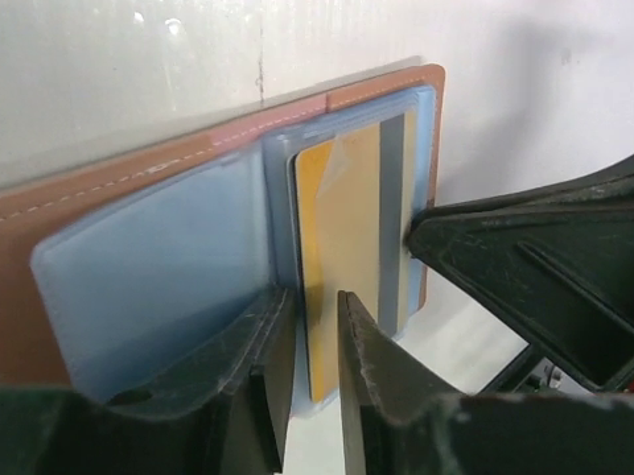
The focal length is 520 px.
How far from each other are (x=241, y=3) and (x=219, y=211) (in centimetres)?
4.9

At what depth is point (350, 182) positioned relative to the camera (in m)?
0.15

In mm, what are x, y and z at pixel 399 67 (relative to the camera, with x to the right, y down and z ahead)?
(28, -58, 175)

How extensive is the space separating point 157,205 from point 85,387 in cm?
4.1

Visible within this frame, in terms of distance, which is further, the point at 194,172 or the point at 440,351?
the point at 440,351

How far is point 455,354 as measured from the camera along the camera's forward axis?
0.28 meters

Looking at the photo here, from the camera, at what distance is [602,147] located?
408mm

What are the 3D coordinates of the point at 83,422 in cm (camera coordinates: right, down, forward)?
(-1.5, 1.2, 3.4)

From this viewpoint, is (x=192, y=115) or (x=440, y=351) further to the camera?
(x=440, y=351)

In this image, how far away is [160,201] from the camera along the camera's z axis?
0.361 feet

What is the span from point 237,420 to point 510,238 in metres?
0.13

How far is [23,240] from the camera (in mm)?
93

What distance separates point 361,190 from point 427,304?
9.7cm

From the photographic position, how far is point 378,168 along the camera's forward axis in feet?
0.53

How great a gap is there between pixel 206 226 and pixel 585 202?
4.92 inches

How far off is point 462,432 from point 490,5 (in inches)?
8.64

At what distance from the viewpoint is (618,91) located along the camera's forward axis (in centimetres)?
40.4

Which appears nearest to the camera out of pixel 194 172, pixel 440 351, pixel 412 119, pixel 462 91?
pixel 194 172

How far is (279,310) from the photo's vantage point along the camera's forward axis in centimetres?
12.0

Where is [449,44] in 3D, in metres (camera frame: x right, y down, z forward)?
(0.051, -0.074, 0.195)

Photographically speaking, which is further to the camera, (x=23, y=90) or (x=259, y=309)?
(x=259, y=309)

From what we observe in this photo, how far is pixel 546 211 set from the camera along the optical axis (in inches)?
6.50

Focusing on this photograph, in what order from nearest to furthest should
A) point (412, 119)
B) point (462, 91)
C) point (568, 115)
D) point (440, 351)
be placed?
point (412, 119)
point (462, 91)
point (440, 351)
point (568, 115)
